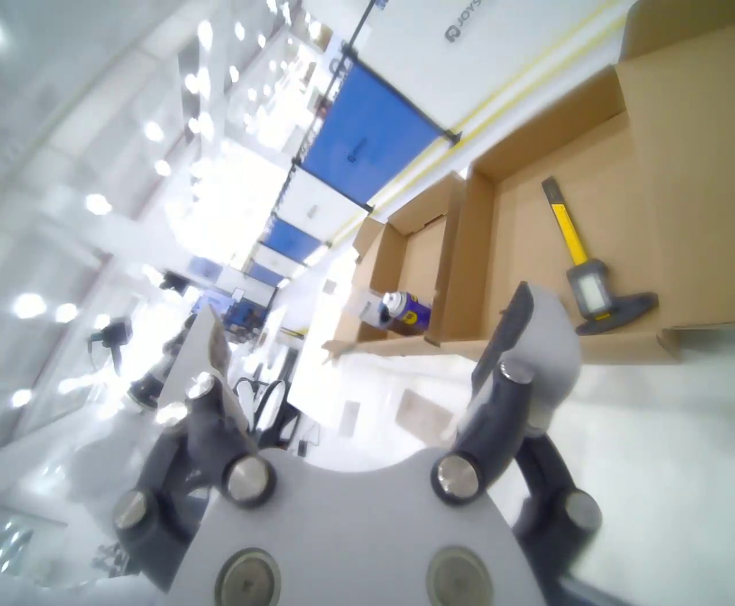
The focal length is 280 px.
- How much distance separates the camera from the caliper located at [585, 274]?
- The caliper located at [585, 274] appears at a camera distance of 0.27 meters.
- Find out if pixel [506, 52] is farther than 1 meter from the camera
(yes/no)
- Yes.
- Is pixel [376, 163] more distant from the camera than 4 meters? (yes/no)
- No.
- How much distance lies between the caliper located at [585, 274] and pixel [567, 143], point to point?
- Pixel [567, 143] lies at a distance from the caliper located at [585, 274] of about 0.22 meters.
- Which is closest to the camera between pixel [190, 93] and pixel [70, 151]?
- For pixel [190, 93] versus pixel [70, 151], closer to the camera is pixel [70, 151].
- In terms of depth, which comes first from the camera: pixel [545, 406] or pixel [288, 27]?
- From the camera's viewpoint, the closer of pixel [545, 406] and pixel [288, 27] is pixel [545, 406].
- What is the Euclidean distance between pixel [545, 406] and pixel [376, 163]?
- The real-world distance between pixel [545, 406] and pixel [376, 163] is approximately 3.29 meters.
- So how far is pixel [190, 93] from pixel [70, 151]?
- Between pixel [190, 93] and pixel [70, 151], the distance is 1.67 meters.
